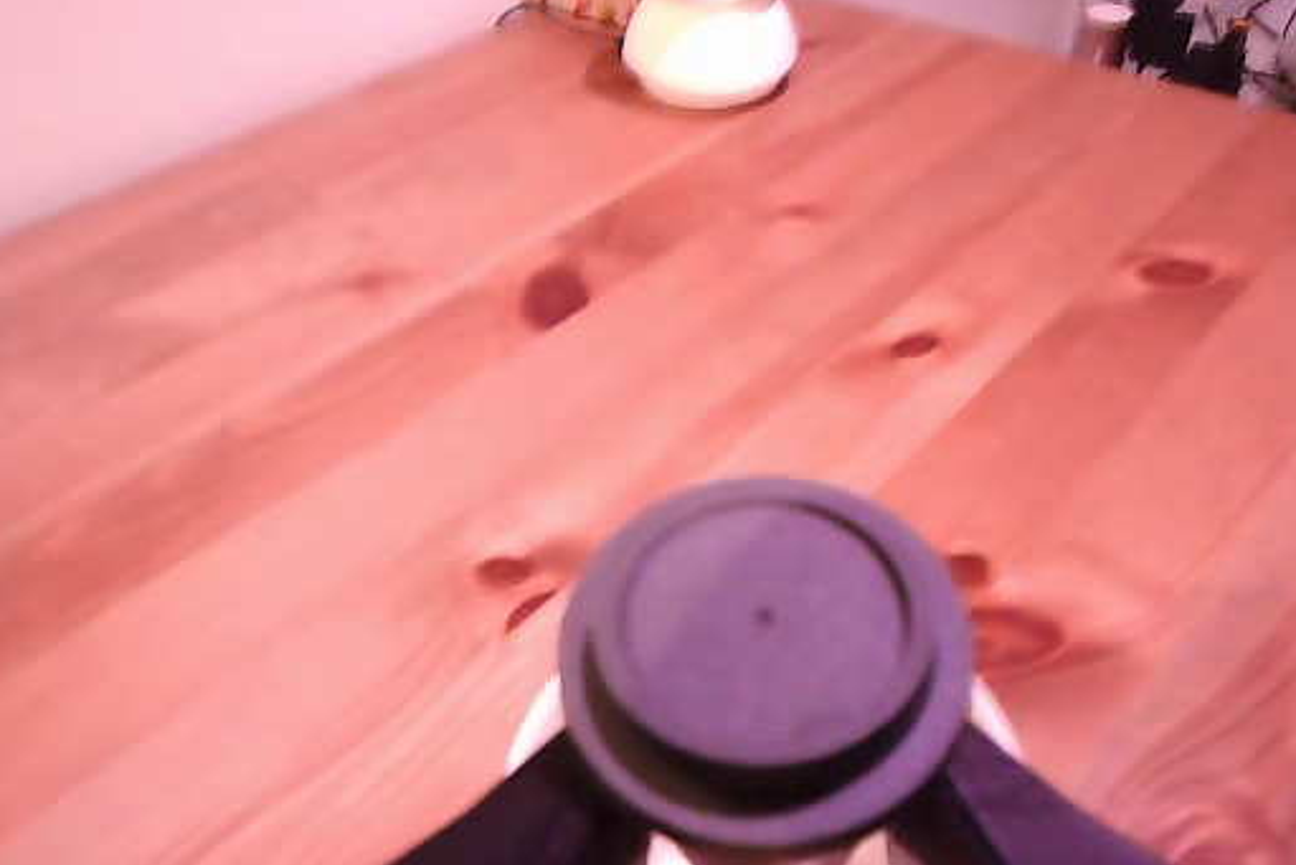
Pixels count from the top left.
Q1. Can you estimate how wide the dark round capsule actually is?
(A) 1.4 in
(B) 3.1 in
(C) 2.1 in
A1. (A) 1.4 in

